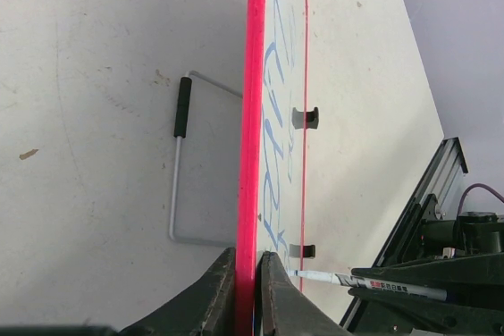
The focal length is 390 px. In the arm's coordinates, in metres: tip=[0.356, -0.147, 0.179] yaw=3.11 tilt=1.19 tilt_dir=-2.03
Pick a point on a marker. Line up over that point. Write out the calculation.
Marker: pixel (348, 281)
Spot straight below the gripper: (79, 258)
Error right in the picture: about 0.179 m
Error up in the picture: about -0.016 m
Picture right, in the arm's axes = (cos(yaw), sin(yaw)) = (cos(3.11), sin(3.11)) = (-1.000, 0.032)
Picture up, in the arm's axes = (-sin(yaw), cos(yaw)) = (-0.032, -1.000)
Move = error right * picture right + error up * picture up = 0.179 * (-1.000, 0.032) + (-0.016) * (-0.032, -1.000) = (-0.178, 0.022) m
Target = tip + move = (0.356, -0.147) + (-0.178, 0.022) = (0.178, -0.125) m
Distance to move = sqrt((-0.178)^2 + 0.022^2) = 0.179 m
Lined up before moving (within 0.02 m)? 0.179 >= 0.02, so no
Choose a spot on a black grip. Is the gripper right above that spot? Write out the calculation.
Black grip: pixel (185, 85)
Spot straight below the gripper: (79, 258)
Error right in the picture: about 0.079 m
Error up in the picture: about 0.154 m
Picture right, in the arm's axes = (cos(yaw), sin(yaw)) = (cos(3.11), sin(3.11)) = (-1.000, 0.032)
Picture up, in the arm's axes = (-sin(yaw), cos(yaw)) = (-0.032, -1.000)
Move = error right * picture right + error up * picture up = 0.079 * (-1.000, 0.032) + 0.154 * (-0.032, -1.000) = (-0.084, -0.151) m
Target = tip + move = (0.356, -0.147) + (-0.084, -0.151) = (0.272, -0.298) m
Distance to move = sqrt((-0.084)^2 + (-0.151)^2) = 0.173 m
Lined up (within 0.02 m)? 0.173 >= 0.02, so no
